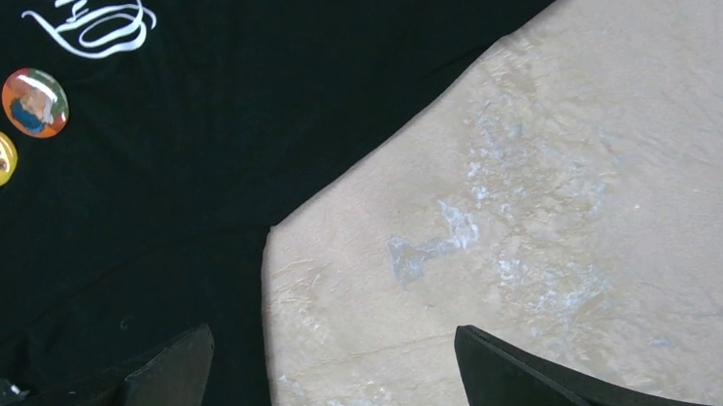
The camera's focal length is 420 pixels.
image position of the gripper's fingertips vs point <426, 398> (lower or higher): higher
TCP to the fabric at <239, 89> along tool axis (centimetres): 16
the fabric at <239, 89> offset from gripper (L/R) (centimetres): left: 6
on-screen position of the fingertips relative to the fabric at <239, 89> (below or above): below
